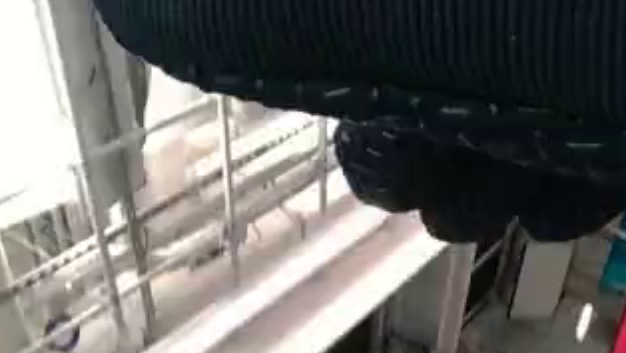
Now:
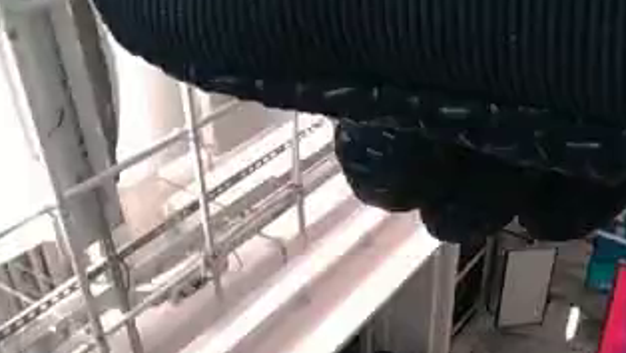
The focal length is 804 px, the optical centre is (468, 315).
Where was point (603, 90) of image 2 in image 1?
on the gripper
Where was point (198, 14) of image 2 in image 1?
on the gripper
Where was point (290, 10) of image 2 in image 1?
on the gripper
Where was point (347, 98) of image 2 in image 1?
on the gripper
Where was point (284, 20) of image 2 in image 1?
on the gripper
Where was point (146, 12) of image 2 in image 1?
on the gripper
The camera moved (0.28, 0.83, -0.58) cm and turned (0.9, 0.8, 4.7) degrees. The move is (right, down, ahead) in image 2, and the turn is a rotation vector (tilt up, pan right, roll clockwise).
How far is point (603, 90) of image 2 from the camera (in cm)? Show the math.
In image 1: it moves with the camera, so can't triangulate
Estimated depth ≈ 6.9 cm
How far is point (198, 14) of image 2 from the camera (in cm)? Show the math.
In image 1: it moves with the camera, so can't triangulate
Estimated depth ≈ 8.1 cm
